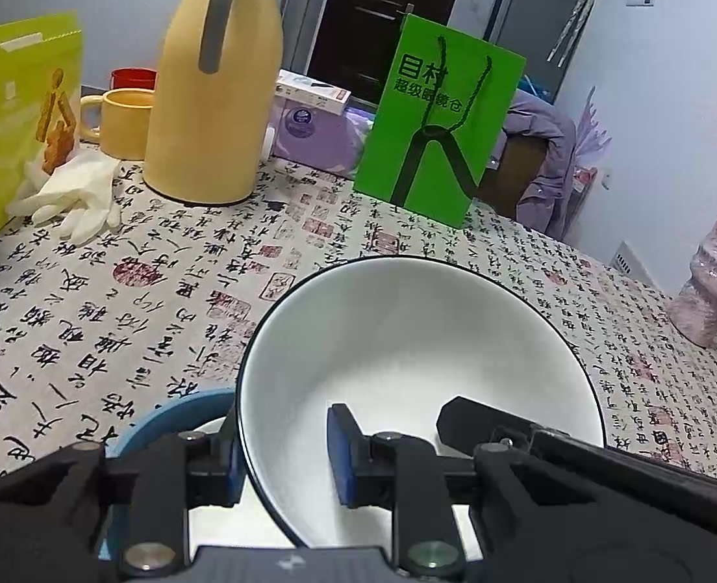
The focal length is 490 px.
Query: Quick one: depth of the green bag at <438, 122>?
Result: 66 cm
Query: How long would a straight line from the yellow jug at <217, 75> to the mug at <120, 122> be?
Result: 20 cm
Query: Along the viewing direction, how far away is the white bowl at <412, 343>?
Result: 18 cm
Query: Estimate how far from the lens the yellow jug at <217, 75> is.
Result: 46 cm
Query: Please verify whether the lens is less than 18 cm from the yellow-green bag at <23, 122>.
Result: no
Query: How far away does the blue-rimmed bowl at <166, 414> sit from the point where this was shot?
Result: 23 cm
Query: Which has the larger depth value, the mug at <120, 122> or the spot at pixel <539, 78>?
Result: the spot at pixel <539, 78>
